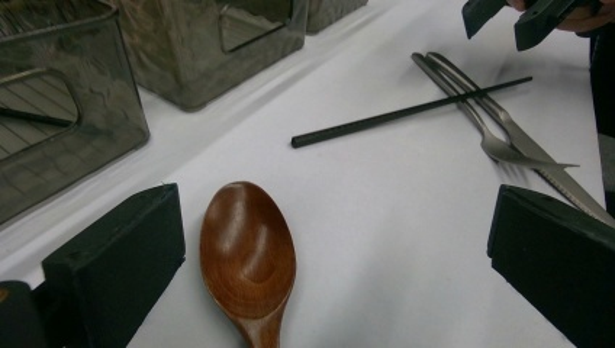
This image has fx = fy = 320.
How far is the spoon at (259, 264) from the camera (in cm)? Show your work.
Real span ≈ 4.1 cm
Opposite edges: (200, 264), (295, 264)
Span in the image = 295 - 200 = 95 px
Depth = focal length * real span / span in the image = 320 * 4.1 / 95 = 13.8 cm
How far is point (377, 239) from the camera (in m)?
0.169
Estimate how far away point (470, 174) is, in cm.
21.1
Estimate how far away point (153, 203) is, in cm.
7.4
